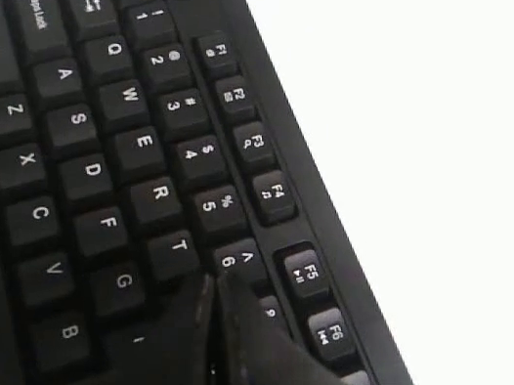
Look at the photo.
my fingertips and the keyboard near <104, 147>, less than 10 centimeters apart?
A) Yes
B) No
A)
